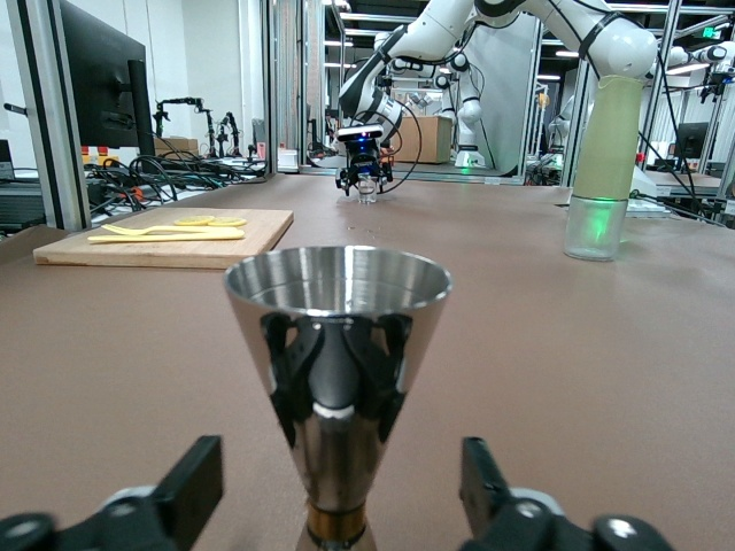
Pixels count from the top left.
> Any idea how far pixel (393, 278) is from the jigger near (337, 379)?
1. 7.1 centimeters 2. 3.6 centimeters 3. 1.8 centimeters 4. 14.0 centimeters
2.
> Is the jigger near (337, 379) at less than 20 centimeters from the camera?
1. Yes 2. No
1.
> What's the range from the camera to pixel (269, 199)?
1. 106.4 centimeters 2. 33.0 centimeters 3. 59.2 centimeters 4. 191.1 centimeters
1.
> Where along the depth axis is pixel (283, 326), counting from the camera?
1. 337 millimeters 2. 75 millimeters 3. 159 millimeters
2.
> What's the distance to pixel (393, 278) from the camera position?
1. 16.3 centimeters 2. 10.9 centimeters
2.
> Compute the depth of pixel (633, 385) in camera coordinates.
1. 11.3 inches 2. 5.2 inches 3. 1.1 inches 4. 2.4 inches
1.
